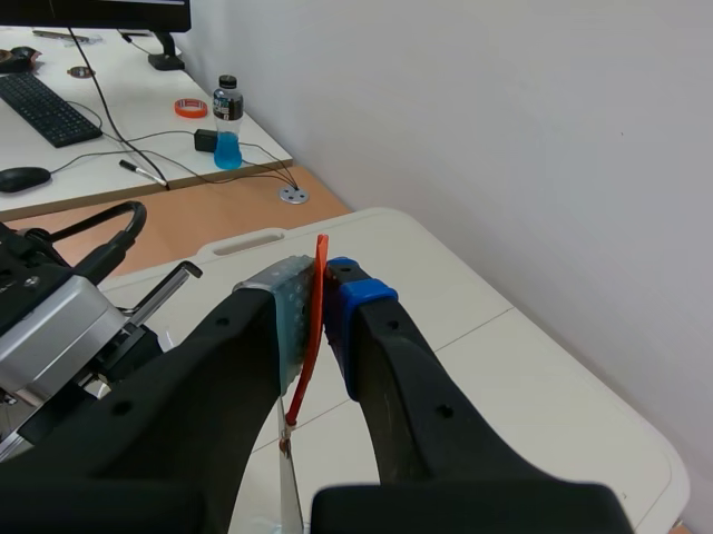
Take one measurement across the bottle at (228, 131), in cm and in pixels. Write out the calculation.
Actual size ≈ 22.3 cm
Edge pixels: (228, 76), (228, 169)
Size in pixels = 169 - 76 = 93 px
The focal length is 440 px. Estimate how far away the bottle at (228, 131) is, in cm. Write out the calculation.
Distance = focal length * actual size / size in pixels = 440 * 22.3 / 93 = 105.5 cm
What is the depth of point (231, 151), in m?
1.084
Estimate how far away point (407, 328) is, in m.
0.090
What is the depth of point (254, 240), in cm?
61.8
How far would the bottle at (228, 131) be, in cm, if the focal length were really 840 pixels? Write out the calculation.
Distance = focal length * actual size / size in pixels = 840 * 22.3 / 93 = 201.4 cm
